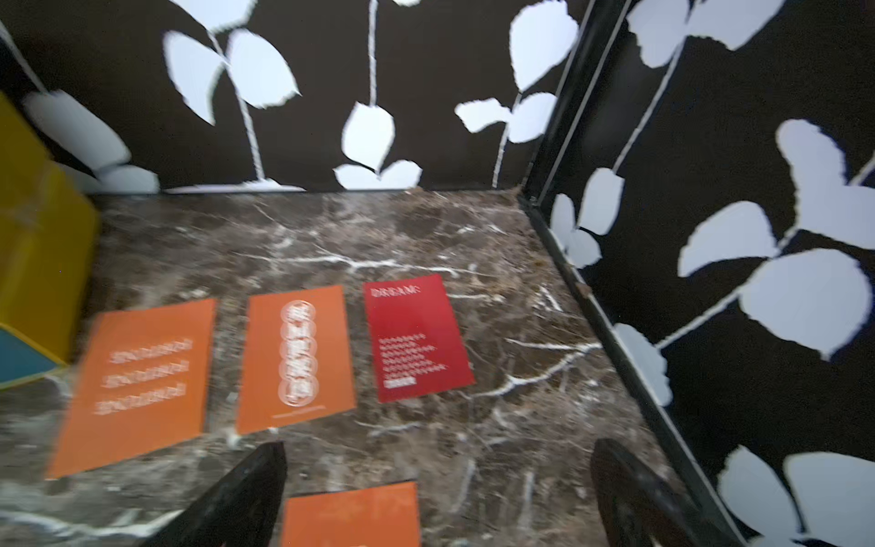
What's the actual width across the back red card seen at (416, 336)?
About 9.9 centimeters
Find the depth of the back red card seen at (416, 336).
About 34.2 centimeters
